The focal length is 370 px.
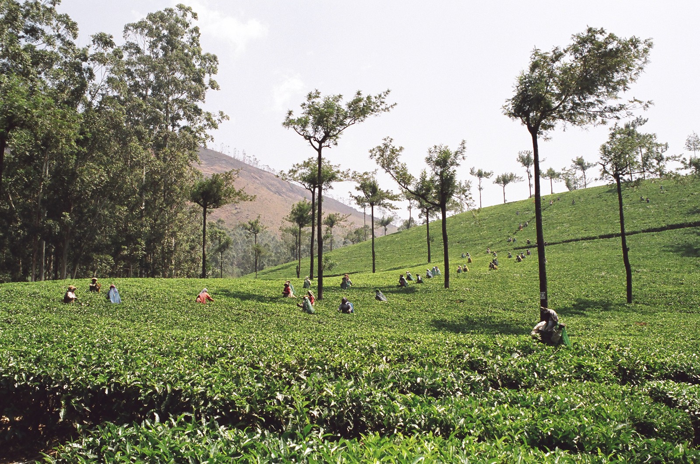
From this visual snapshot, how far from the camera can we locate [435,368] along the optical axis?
7.70m

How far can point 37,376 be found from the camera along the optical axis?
727 centimetres

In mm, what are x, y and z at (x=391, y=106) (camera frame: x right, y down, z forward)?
(3116, -9364, 27953)

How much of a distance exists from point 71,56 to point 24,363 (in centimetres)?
4741

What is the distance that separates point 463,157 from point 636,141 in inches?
474

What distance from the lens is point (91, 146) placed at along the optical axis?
42.8 meters

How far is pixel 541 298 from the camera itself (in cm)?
1833

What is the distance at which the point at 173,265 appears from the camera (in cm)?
5334

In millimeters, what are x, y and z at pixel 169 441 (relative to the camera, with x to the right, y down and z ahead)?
(-2159, 2502, 4484)

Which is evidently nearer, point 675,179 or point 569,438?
point 569,438

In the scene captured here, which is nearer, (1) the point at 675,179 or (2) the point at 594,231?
(1) the point at 675,179

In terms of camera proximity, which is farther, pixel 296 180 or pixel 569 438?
pixel 296 180

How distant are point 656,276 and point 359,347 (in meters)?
33.9

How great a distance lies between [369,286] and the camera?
116 ft

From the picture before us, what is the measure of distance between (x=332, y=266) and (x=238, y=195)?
3006 centimetres

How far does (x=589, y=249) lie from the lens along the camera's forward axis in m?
46.7

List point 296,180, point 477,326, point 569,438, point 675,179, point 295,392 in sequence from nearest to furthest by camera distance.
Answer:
1. point 569,438
2. point 295,392
3. point 477,326
4. point 675,179
5. point 296,180

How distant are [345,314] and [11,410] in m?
16.7

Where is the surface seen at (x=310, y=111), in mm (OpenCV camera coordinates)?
(-2799, -8601, 26797)

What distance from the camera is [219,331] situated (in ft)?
45.6

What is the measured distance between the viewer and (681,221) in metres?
49.4

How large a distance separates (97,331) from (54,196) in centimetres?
4035

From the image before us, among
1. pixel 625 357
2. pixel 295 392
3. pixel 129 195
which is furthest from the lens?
pixel 129 195
